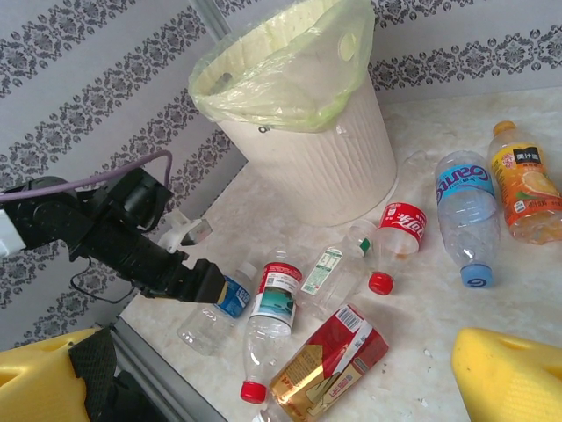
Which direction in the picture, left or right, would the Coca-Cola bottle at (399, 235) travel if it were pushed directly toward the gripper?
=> left
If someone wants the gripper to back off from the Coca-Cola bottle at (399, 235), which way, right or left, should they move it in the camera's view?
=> left
